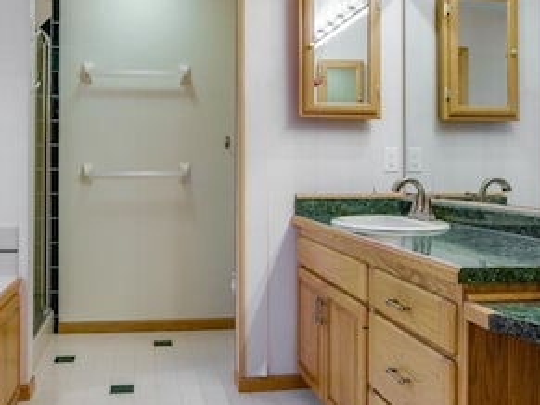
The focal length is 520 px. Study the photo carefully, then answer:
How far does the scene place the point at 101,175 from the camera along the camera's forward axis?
308 cm

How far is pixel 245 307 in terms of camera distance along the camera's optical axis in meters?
2.49

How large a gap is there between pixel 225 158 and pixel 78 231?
3.36 feet

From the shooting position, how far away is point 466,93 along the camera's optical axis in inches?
87.3

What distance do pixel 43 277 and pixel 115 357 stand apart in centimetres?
63

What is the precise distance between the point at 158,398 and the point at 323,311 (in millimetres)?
874

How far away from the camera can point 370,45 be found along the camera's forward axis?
2441 mm

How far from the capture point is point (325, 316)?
2157mm

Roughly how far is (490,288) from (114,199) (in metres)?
2.39

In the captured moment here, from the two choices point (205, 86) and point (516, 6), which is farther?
point (205, 86)

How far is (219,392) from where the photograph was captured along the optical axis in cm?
248

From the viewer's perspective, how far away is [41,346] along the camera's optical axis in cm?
282

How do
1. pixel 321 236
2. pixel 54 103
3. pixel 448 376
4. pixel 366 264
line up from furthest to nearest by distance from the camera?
pixel 54 103 → pixel 321 236 → pixel 366 264 → pixel 448 376

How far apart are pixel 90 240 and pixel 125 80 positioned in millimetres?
1019

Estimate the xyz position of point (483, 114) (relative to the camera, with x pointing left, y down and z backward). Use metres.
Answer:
(-0.82, -0.35, -2.12)

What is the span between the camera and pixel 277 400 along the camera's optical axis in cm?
246

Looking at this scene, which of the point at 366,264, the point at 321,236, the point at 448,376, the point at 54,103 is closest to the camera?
the point at 448,376

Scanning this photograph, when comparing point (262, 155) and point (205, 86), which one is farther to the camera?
point (205, 86)

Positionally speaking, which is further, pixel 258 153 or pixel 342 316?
pixel 258 153

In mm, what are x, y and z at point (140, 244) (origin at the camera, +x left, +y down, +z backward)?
(827, 257, -3212)

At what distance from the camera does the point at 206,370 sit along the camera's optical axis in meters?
2.72

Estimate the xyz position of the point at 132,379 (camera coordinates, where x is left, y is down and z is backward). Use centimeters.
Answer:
(68, 86, -256)

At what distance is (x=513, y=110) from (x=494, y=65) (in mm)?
220
